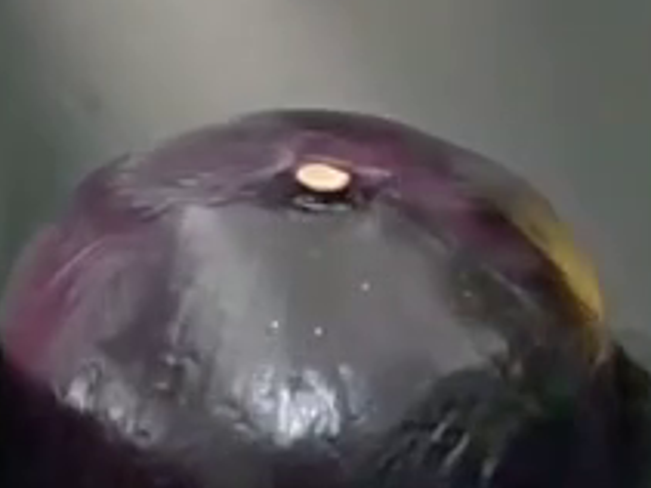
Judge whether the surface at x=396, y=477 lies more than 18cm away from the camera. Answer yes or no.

No

